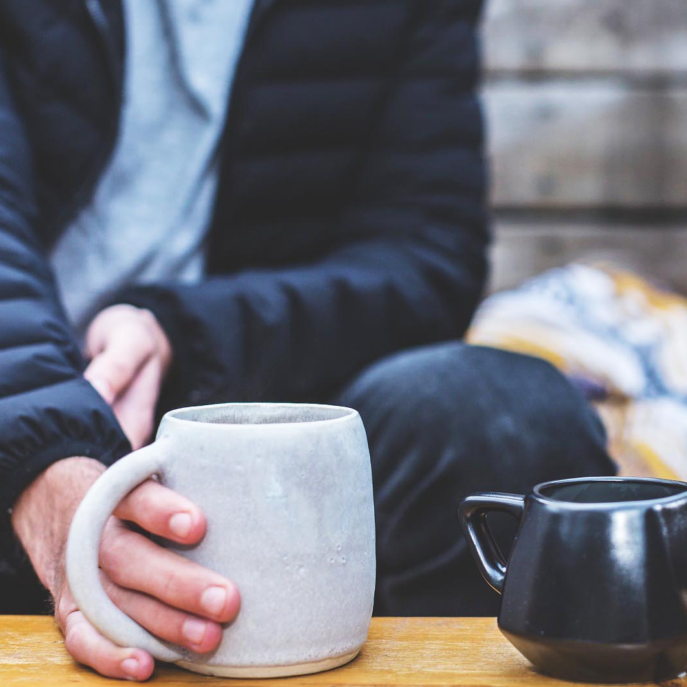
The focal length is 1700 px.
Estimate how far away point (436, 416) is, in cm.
100.0
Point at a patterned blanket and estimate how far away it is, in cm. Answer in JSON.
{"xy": [637, 359], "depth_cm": 147.8}
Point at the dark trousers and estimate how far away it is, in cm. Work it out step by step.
Position in the image: (461, 457)
Opposite edges: (381, 613), (515, 355)
Apparent size = √((515 − 381)² + (613 − 355)²) = 291 px
Real size ≈ 17.2 cm
Depth = focal length × real size / apparent size = 1700 × 17.2 / 291 = 100.5 cm
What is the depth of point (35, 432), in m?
0.814
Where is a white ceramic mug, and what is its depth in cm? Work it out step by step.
Position in the image: (254, 532)
Opposite edges: (88, 493), (374, 562)
Apparent size = √((374 − 88)² + (562 − 493)²) = 294 px
Real size ≈ 12.2 cm
Depth = focal length × real size / apparent size = 1700 × 12.2 / 294 = 70.5 cm
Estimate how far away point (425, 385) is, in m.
1.010
